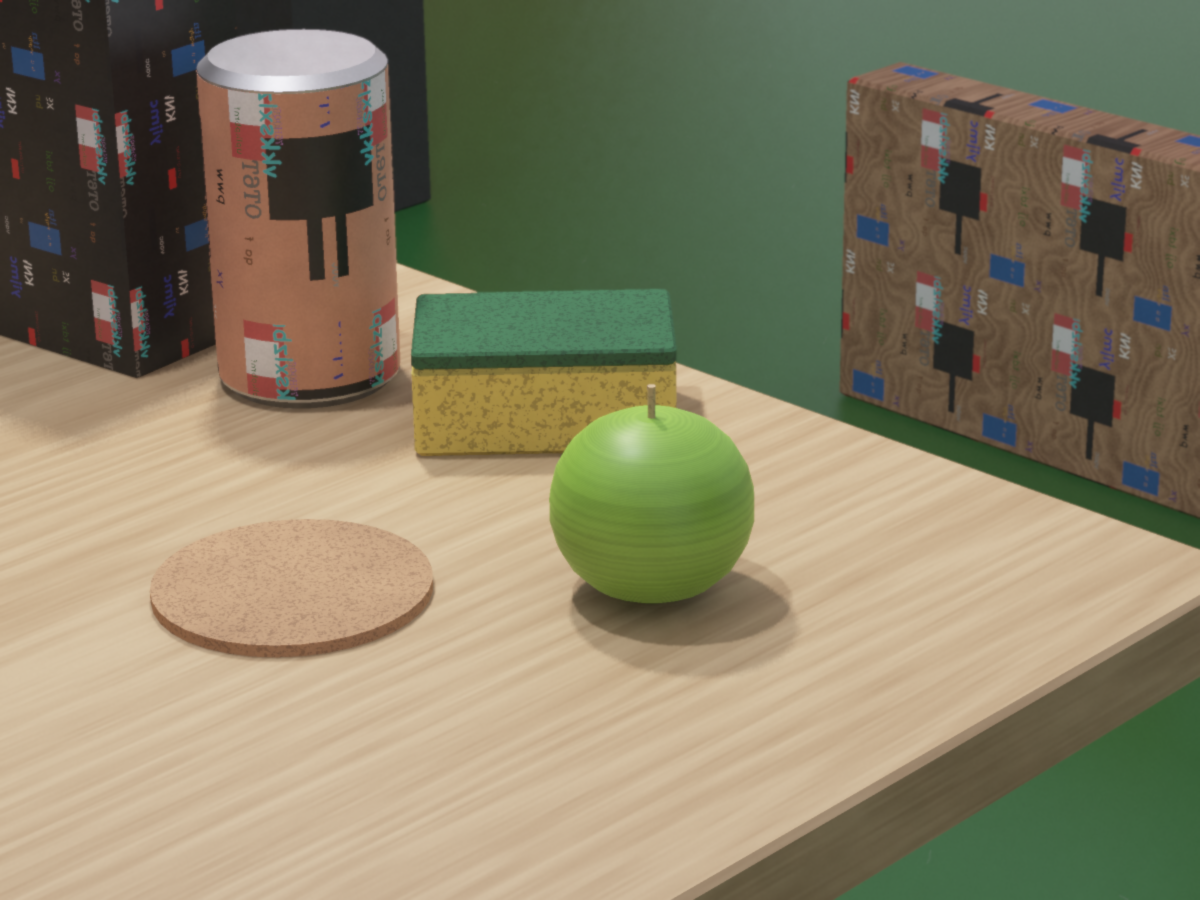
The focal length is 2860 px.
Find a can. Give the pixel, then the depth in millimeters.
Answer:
(300, 216), 983 millimeters

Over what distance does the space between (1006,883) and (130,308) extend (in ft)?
3.372

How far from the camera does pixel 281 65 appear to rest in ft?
3.211

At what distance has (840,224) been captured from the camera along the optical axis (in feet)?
10.143

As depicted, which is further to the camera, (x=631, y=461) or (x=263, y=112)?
(x=263, y=112)

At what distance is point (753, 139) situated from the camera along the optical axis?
3368 millimetres

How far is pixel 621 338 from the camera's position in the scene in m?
0.971

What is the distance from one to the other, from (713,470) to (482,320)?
166mm

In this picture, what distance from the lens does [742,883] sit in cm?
74.1

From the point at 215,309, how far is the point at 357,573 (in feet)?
0.564

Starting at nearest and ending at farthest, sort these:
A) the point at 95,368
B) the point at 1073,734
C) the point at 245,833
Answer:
the point at 245,833 < the point at 1073,734 < the point at 95,368

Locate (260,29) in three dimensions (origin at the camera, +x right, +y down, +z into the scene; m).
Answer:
(-0.356, -0.441, 3.001)

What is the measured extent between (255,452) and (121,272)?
0.315ft

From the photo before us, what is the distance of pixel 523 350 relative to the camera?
96.2cm

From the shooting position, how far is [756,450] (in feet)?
3.209

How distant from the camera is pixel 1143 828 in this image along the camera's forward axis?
195.8cm

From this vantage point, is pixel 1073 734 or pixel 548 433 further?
pixel 548 433

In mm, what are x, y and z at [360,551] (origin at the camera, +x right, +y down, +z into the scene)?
(-75, 32, 901)
